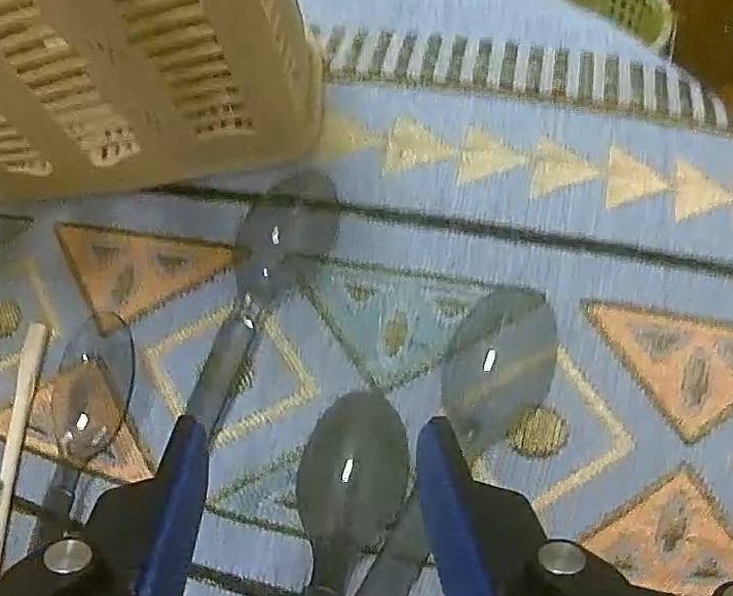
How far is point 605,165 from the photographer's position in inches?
8.77

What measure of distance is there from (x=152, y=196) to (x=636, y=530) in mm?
215

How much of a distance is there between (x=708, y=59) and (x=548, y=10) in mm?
1003

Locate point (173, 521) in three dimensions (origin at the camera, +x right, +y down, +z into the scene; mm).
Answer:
(-29, 34, 89)

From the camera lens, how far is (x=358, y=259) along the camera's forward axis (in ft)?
0.723

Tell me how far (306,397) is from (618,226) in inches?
4.88

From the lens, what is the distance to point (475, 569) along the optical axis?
0.083m

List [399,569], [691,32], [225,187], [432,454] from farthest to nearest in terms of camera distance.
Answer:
1. [691,32]
2. [225,187]
3. [399,569]
4. [432,454]

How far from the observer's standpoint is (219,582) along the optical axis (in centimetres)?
18.4

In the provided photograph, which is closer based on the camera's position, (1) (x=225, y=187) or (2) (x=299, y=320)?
(2) (x=299, y=320)

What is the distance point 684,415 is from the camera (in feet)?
0.612

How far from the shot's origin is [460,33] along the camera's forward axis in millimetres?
255

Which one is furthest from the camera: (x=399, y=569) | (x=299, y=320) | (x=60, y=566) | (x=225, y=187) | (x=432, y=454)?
(x=225, y=187)

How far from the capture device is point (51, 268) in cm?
23.5

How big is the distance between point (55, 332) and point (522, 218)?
18.0 cm

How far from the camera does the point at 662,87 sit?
0.763 feet

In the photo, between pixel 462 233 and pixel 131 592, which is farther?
pixel 462 233

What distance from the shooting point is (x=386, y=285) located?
0.216 metres

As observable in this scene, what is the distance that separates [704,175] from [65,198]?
0.261 meters

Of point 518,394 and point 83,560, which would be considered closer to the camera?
point 83,560

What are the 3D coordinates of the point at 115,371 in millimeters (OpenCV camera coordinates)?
(-90, 27, 215)

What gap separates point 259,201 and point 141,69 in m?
0.070

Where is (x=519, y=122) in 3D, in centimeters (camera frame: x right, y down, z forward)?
(6.0, -6.7, 23.4)
